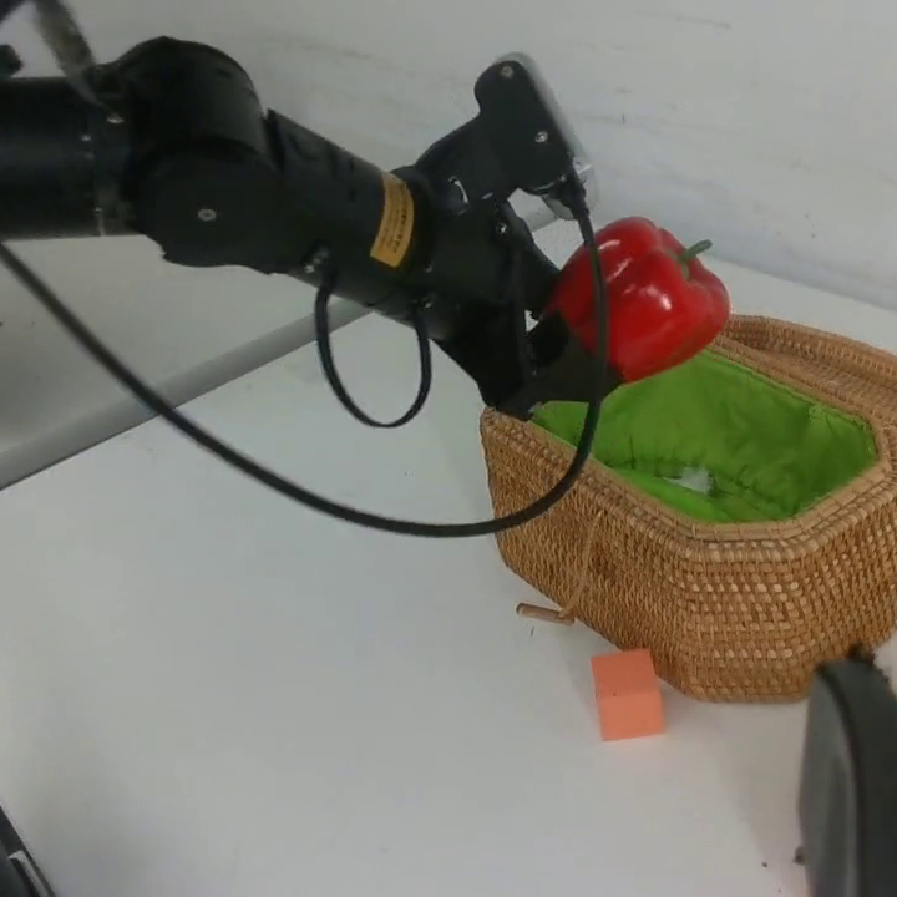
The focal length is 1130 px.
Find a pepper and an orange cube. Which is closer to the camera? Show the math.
Pepper: at (668, 300), depth ≈ 55.2 cm
Orange cube: at (623, 670), depth ≈ 64.6 cm
Depths: 55.2 < 64.6
Closer to the camera: pepper
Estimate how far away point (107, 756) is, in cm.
71.2
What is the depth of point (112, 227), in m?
0.43
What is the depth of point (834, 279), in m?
1.09
